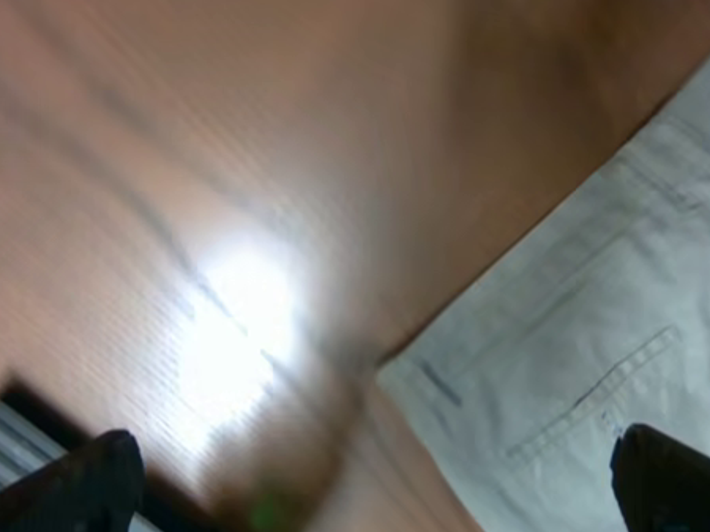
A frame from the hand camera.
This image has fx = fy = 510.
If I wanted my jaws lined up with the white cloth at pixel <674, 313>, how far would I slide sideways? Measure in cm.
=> Right 18.8 cm
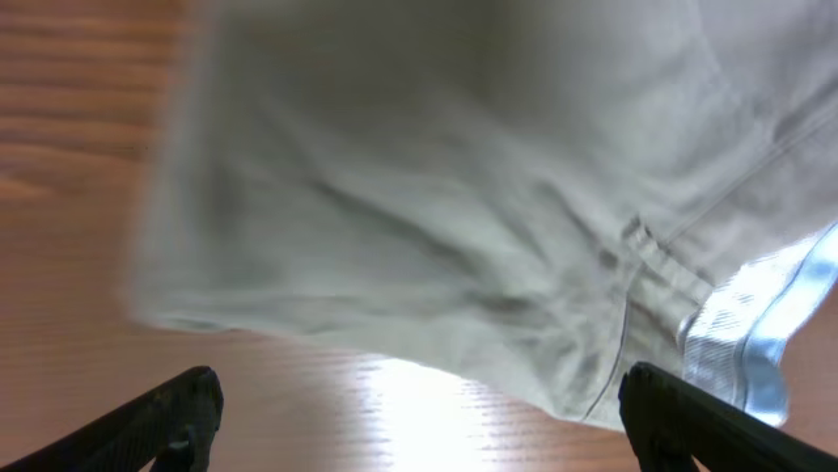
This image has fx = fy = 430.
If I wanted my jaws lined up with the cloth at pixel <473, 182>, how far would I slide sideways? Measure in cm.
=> Right 2.5 cm
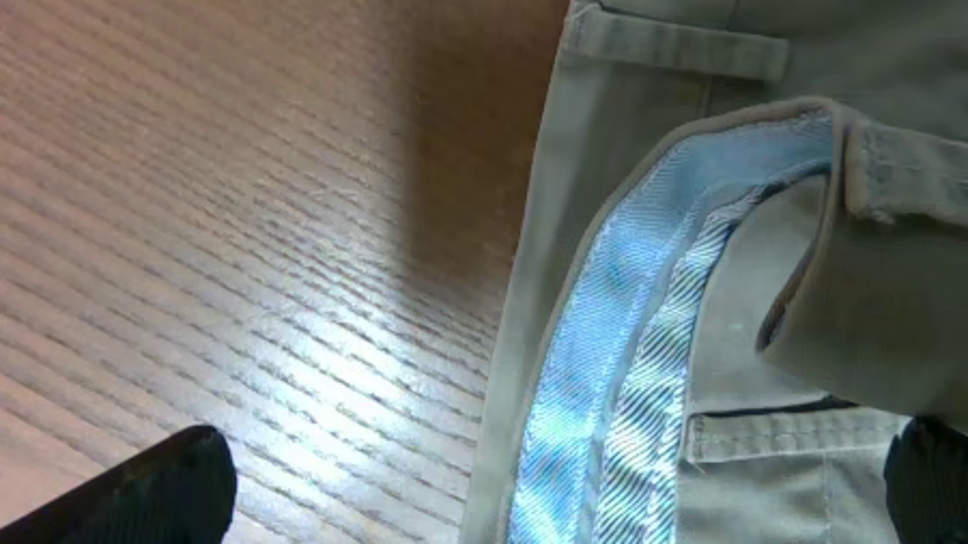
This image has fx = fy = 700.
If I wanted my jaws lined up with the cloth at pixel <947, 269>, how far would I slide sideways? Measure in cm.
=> Right 5.3 cm
